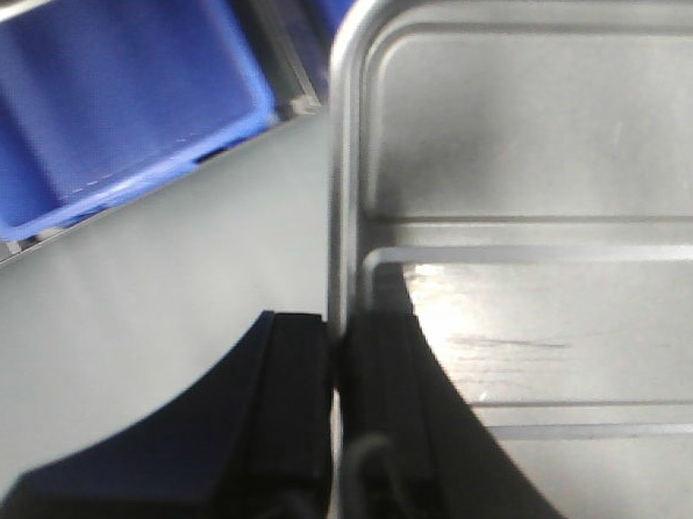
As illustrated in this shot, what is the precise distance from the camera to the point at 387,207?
5.04 inches

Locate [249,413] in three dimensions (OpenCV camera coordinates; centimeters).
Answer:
(-1.3, 2.0, 7.7)

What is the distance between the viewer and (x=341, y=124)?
0.377 ft

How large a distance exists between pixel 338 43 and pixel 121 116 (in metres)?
0.79

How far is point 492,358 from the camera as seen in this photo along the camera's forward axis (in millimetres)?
136

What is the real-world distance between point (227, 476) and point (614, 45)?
0.12 metres

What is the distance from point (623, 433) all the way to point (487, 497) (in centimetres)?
11.5

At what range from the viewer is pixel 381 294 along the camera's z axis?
124 millimetres

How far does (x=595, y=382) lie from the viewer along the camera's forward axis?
14.5 centimetres

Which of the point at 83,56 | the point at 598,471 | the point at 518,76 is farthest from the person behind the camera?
the point at 83,56

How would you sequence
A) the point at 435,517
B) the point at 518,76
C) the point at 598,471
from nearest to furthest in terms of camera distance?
1. the point at 435,517
2. the point at 518,76
3. the point at 598,471

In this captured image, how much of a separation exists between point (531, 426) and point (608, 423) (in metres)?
0.02

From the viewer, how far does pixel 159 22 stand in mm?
796

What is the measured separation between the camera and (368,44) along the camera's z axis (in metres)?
0.11

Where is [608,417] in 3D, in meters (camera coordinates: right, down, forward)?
(0.067, 0.040, 0.154)

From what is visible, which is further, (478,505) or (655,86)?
(655,86)

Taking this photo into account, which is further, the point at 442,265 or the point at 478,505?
the point at 442,265

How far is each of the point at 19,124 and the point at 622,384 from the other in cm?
83.7

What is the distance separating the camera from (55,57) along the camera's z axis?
0.78 m

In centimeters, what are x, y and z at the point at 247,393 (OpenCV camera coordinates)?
(-1.4, 1.8, 8.1)

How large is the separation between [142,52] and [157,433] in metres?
0.84

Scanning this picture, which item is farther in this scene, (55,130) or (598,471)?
(55,130)

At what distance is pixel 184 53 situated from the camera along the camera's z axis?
810 mm
